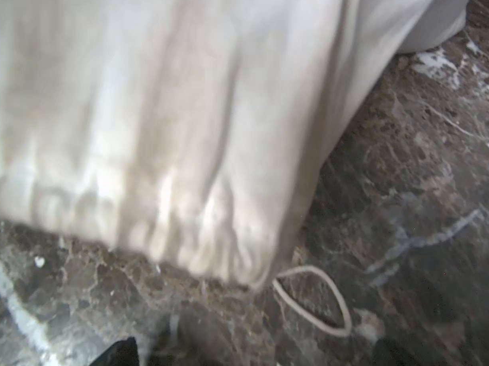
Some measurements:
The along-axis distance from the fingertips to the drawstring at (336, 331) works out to 17 millimeters.
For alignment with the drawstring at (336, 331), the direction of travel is right.
